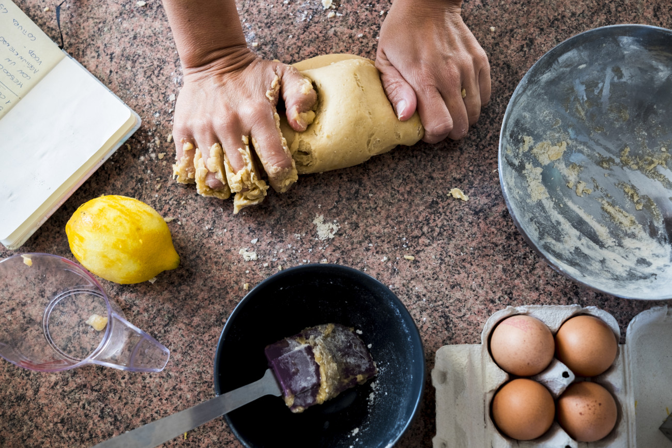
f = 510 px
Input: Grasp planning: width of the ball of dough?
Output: around 0.114 m
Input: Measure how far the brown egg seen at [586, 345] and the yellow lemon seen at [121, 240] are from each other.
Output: around 0.364 m
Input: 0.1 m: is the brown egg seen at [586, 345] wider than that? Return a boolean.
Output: false
